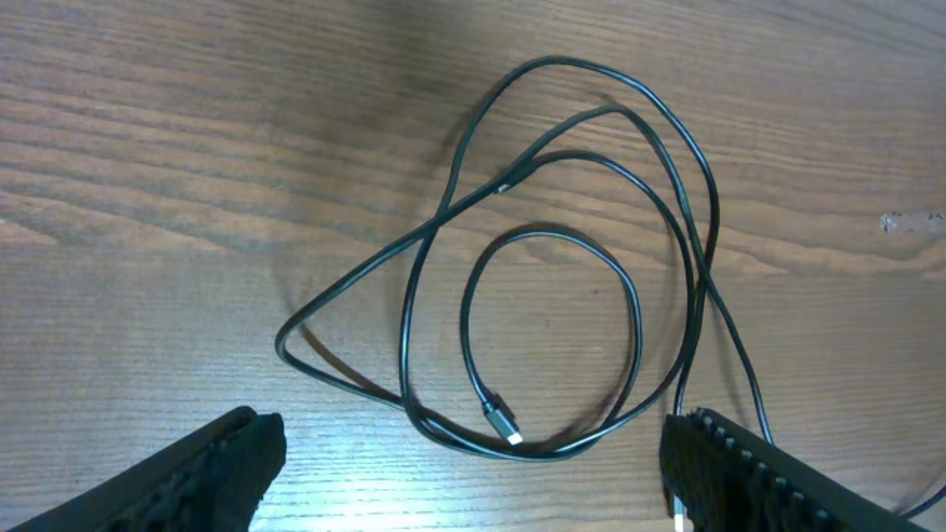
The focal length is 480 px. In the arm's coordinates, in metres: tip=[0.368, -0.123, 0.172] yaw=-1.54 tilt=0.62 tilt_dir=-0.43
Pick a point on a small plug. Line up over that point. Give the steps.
Small plug: pixel (497, 413)
Spot straight below the gripper: (375, 354)
Offset right in the picture ≈ 0.070 m
Offset up in the picture ≈ -0.034 m
Picture right, in the arm's axes = (cos(yaw), sin(yaw)) = (cos(-1.54), sin(-1.54)) = (0.031, -1.000)
Picture up, in the arm's axes = (-sin(yaw), cos(yaw)) = (1.000, 0.031)
Move = offset right · picture right + offset up · picture up = 0.070 · (0.031, -1.000) + (-0.034) · (1.000, 0.031) = (-0.032, -0.071) m
Target = tip + move = (0.368, -0.123) + (-0.032, -0.071) = (0.336, -0.194) m
Distance to move = √((-0.032)² + (-0.071)²) = 0.078 m
Lined up before the move (within 0.02 m)? 0.078 ≥ 0.02, so no
